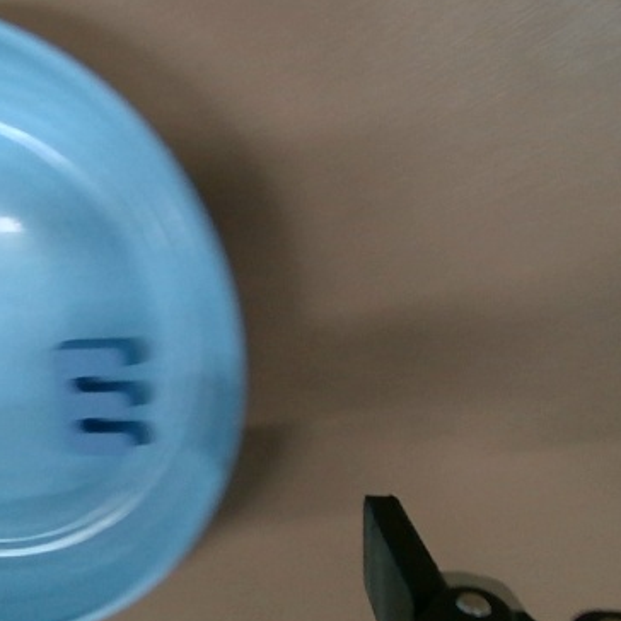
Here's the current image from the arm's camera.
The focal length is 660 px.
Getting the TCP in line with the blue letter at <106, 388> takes 0.02 m left and 0.02 m up.
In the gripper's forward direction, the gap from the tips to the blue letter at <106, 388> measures 0.04 m.
